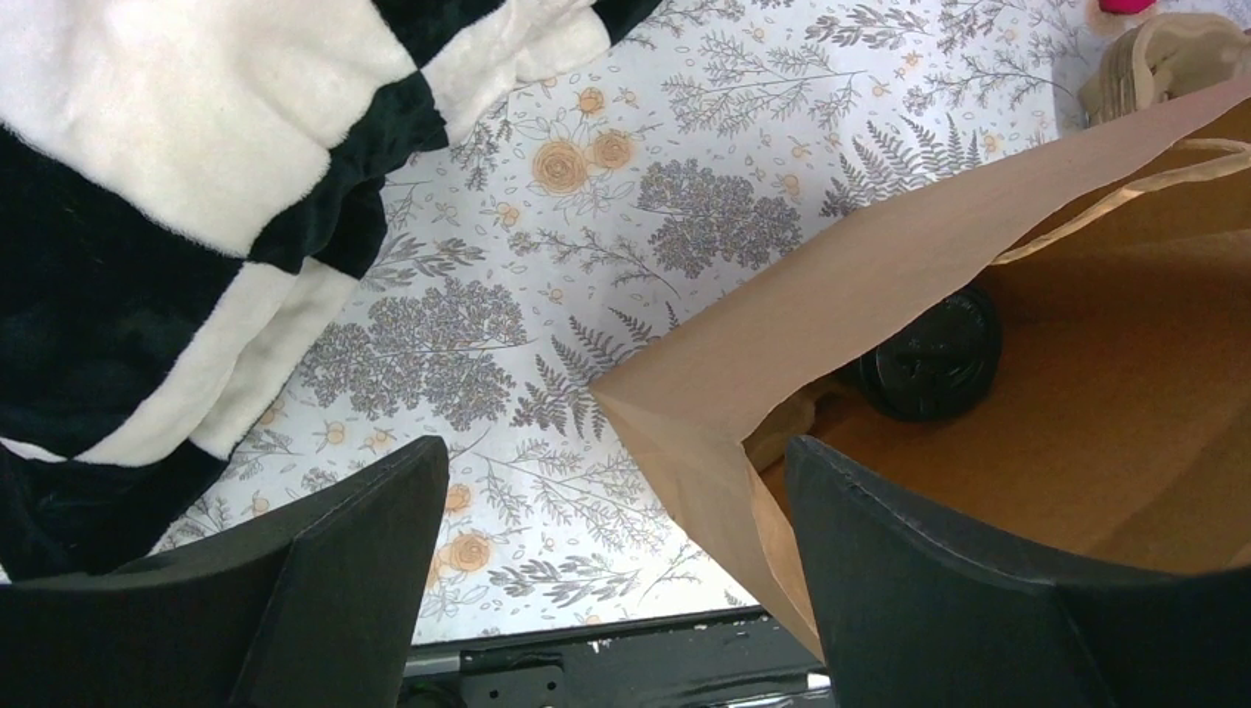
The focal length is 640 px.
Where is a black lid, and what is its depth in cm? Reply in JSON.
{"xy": [927, 372], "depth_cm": 36.3}
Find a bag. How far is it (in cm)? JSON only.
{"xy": [1118, 502], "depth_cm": 24.7}
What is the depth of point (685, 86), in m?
0.481
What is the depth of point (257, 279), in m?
0.345
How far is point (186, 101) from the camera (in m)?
0.268
